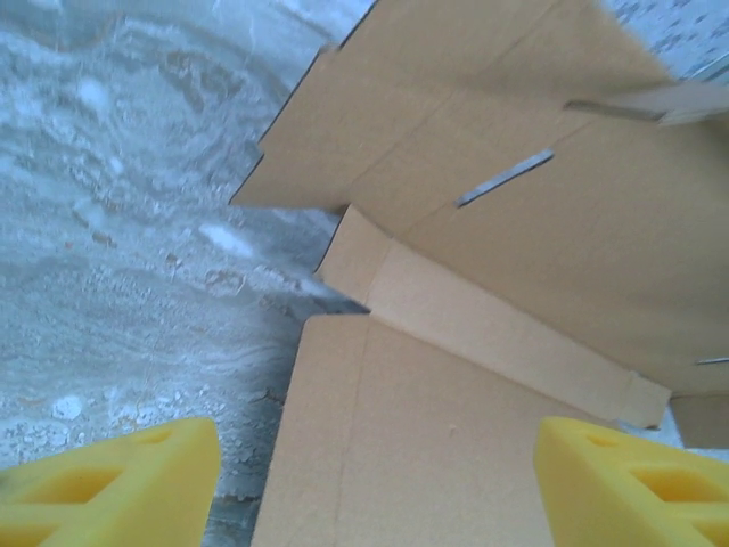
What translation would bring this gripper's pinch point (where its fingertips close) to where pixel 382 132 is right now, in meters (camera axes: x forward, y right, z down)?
(0.096, 0.004, -0.095)

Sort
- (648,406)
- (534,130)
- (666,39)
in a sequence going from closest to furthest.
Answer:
(534,130)
(648,406)
(666,39)

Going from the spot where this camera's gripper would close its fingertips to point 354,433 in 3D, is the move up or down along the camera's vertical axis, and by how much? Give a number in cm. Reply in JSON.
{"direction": "down", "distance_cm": 4.8}

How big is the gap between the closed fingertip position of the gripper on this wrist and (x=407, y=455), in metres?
0.171

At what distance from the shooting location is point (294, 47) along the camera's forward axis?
1.162ft

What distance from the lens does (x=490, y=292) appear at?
1.024 ft

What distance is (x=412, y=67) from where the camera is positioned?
15.6 centimetres

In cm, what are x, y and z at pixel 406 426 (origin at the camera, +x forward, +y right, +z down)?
(25.7, 2.1, 8.8)

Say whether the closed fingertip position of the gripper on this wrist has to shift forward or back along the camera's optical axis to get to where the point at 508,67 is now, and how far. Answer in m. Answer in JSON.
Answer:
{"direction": "forward", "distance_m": 0.059}

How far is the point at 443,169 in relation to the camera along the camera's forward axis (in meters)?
0.206

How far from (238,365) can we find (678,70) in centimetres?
75.4

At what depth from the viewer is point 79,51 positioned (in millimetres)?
255

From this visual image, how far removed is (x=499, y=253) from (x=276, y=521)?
7.16 inches

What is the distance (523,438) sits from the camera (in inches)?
12.43

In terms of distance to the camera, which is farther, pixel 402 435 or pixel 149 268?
pixel 402 435

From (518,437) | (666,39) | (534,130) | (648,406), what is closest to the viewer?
(534,130)

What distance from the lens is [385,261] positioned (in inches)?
10.80

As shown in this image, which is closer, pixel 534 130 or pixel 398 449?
pixel 534 130

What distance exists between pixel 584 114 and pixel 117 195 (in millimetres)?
227

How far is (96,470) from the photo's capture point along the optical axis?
0.231 feet

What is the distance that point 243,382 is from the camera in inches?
9.28

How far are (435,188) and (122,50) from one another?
213mm

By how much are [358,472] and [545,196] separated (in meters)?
0.164

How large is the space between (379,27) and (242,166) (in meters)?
0.168

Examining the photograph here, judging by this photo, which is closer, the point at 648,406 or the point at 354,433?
the point at 354,433

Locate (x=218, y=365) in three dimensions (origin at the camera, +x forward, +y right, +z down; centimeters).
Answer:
(23.2, -7.9, 4.7)

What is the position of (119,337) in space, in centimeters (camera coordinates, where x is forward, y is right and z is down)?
(21.2, -12.0, 3.0)
